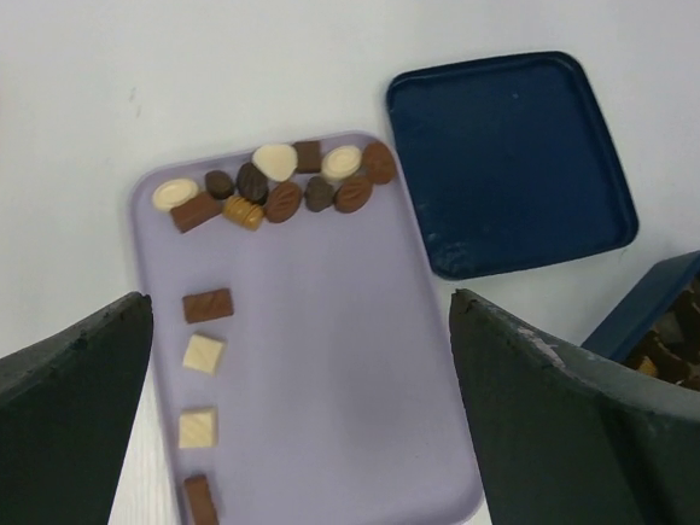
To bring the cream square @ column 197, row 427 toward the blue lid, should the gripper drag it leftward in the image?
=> no
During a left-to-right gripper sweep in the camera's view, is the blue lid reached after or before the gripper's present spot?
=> after
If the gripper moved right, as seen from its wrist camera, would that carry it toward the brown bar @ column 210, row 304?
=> no
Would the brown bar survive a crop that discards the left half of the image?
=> no
